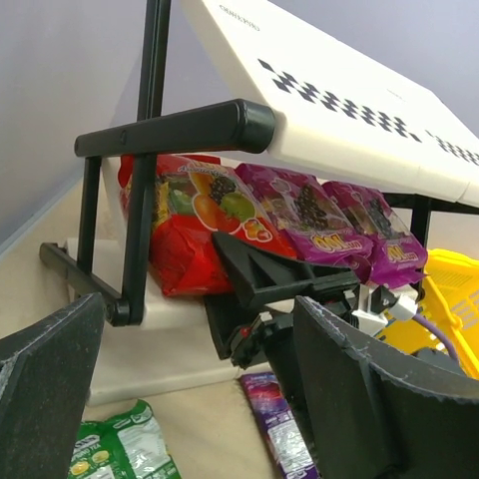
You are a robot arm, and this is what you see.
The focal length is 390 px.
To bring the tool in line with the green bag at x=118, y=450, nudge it left.
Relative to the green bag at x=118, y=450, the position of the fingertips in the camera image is higher.
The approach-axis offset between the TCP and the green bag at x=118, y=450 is 0.038 m.
